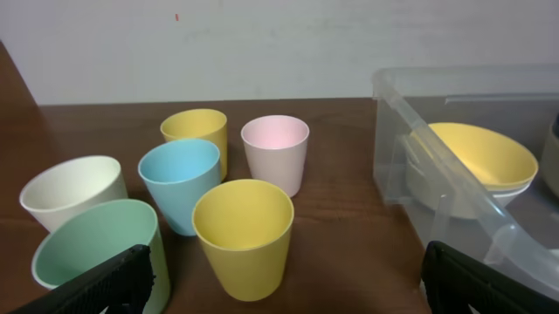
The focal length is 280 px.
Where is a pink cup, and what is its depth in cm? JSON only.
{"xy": [274, 134], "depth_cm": 35.3}
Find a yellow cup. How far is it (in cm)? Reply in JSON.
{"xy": [243, 214], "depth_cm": 25.4}
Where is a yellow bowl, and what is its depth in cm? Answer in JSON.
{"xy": [501, 162], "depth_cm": 31.2}
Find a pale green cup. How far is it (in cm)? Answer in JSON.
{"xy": [117, 225], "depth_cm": 23.4}
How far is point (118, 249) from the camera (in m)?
0.240
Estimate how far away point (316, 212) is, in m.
0.329
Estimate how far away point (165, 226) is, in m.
0.318
